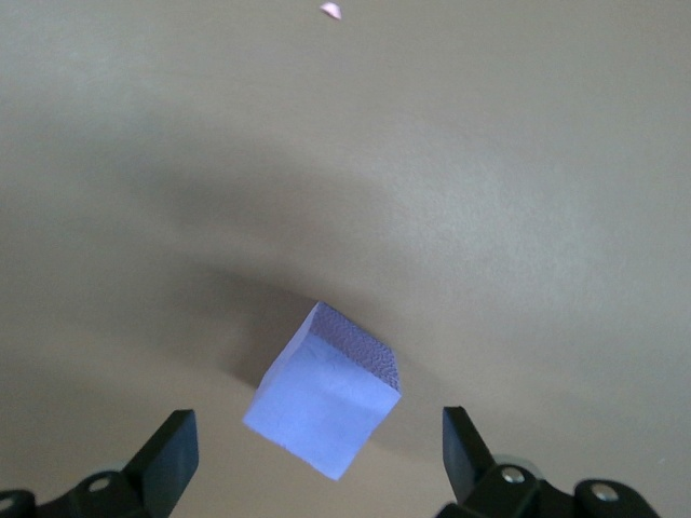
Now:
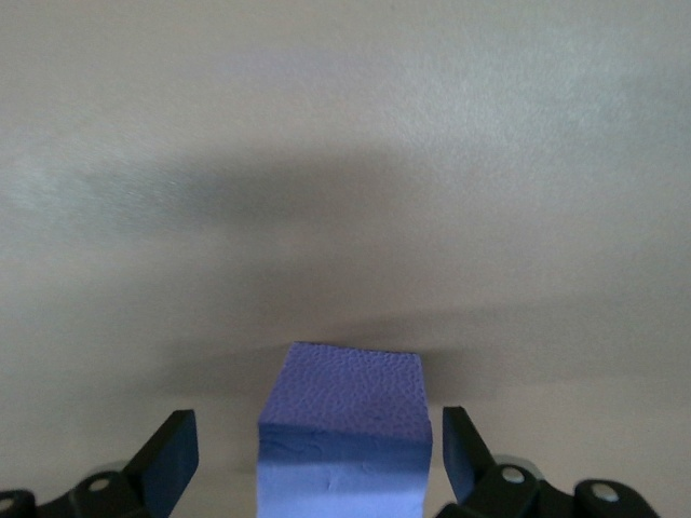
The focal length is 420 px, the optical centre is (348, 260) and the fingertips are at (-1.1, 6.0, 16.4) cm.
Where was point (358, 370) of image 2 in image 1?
[358, 342]
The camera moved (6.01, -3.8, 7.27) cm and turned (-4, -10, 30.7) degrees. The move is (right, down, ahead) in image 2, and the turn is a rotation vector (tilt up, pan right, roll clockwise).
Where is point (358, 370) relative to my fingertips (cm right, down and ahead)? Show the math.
In image 1: (358, 342)
Lens distortion: small
With the camera's turn undone = (358, 342) rotated by (4, 10, -30.7) degrees = (462, 279)
Shift in x = 462 - 358 = 104 px
Pixels from centre = 462 - 348 = 114 px
Depth = (focal length × move right - pixels from centre × move ahead) / shift = (420 × 6.01 - 114 × 7.27) / 104 = (2524.2 - 828.78) / 104 = 1695.42 / 104 = 16.3 cm
Right of the camera = (x - centre x) × depth / focal length = (358 - 348) × 16.3 / 420 = 0.4 cm
Down from the camera = (y - centre y) × depth / focal length = (370 - 260) × 16.3 / 420 = 4.3 cm
From the fingertips = (right, down, depth) - fingertips = (0.4, 4.3, 16.3) - (-1.1, 6.0, 16.4) = (1.5, -1.7, -0.1) cm
Would closing now pinch that exact spot? maybe
